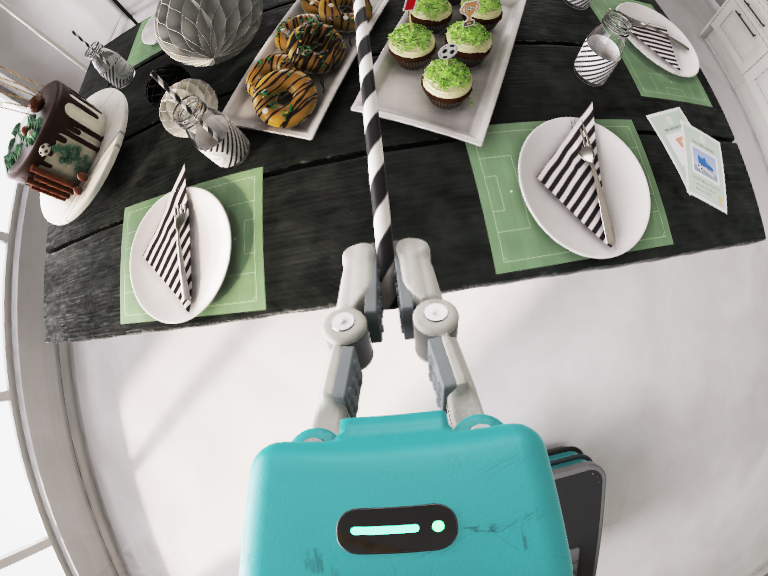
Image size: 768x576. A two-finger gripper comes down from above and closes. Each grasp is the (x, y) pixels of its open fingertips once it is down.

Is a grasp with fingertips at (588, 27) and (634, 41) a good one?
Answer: Yes

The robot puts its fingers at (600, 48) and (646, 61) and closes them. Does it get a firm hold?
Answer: No

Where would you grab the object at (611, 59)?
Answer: [[591, 22], [630, 47]]

